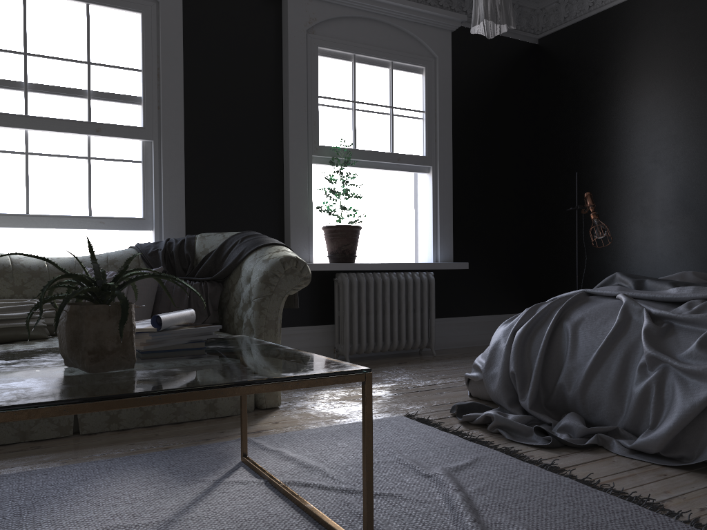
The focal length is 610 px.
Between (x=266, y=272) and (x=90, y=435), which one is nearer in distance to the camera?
(x=90, y=435)

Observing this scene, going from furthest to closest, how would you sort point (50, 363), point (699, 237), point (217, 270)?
point (699, 237) → point (217, 270) → point (50, 363)

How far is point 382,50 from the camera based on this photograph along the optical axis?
5.97 meters

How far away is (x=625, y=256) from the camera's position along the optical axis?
20.3 ft

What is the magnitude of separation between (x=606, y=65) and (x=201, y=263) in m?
4.71

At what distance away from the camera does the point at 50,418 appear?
3134 mm

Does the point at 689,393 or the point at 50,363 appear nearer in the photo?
the point at 50,363

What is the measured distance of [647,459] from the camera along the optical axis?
106 inches

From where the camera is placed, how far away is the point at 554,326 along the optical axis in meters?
3.47

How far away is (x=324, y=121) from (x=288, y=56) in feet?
2.11

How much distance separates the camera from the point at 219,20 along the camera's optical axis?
5278 millimetres

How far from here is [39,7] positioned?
4522 millimetres

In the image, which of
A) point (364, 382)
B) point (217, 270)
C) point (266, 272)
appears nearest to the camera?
point (364, 382)

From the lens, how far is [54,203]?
4627 millimetres

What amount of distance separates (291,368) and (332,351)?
4043 mm

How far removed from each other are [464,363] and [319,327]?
4.52 ft

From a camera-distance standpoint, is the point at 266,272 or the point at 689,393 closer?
the point at 689,393

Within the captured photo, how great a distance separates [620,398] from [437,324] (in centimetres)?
348

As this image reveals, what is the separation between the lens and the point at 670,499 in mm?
2233

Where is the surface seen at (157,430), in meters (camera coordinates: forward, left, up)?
(3.29, 1.05, -0.82)

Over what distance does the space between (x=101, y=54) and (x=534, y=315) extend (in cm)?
376

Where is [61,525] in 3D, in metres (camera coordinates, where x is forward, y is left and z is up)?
(2.04, 0.97, -0.83)

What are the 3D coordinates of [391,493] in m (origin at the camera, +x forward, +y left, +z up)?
(2.29, -0.14, -0.81)
